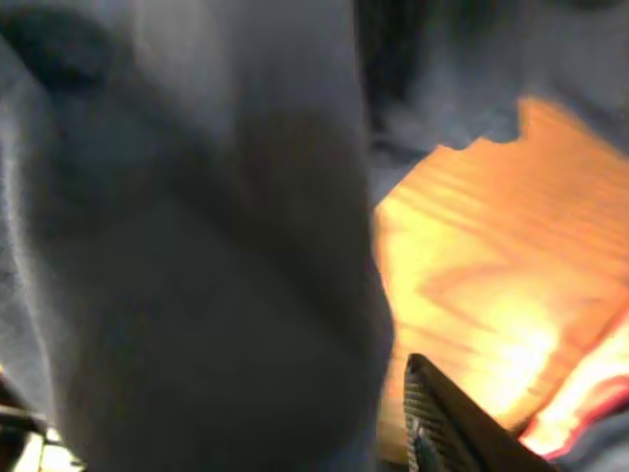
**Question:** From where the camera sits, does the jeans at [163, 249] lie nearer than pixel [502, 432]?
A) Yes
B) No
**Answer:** B) No

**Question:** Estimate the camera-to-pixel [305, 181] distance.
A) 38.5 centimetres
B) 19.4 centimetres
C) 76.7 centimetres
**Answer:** B) 19.4 centimetres

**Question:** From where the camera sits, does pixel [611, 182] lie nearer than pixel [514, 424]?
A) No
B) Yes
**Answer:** B) Yes

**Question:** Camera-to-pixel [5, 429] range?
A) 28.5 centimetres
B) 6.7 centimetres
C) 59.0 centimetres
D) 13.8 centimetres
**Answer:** A) 28.5 centimetres

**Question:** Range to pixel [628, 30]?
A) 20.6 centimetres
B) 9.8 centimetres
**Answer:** A) 20.6 centimetres

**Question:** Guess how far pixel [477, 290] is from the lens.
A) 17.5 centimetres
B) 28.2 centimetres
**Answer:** B) 28.2 centimetres

